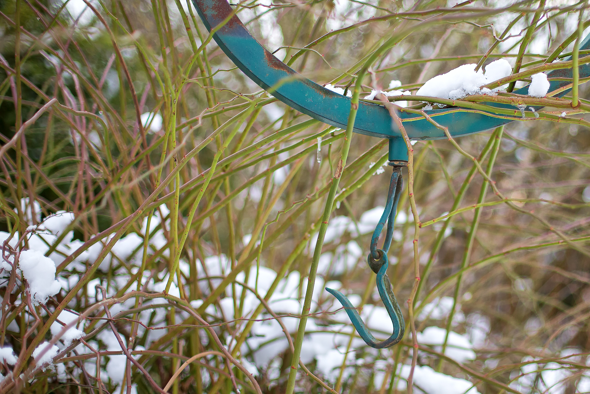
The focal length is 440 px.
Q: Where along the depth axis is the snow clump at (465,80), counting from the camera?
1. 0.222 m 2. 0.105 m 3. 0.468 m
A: 3. 0.468 m
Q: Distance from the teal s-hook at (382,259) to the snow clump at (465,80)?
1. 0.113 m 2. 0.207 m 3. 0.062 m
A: 2. 0.207 m
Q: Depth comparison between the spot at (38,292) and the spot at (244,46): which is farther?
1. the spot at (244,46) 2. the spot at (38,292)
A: 2. the spot at (38,292)
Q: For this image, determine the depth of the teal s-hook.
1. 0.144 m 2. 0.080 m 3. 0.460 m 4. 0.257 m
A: 3. 0.460 m
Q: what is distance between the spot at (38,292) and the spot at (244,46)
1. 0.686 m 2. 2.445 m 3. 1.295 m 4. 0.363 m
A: 4. 0.363 m
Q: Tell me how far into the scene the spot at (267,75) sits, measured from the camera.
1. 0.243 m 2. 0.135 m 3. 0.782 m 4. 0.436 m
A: 4. 0.436 m
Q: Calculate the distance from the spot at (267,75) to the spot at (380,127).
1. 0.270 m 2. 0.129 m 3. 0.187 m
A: 2. 0.129 m
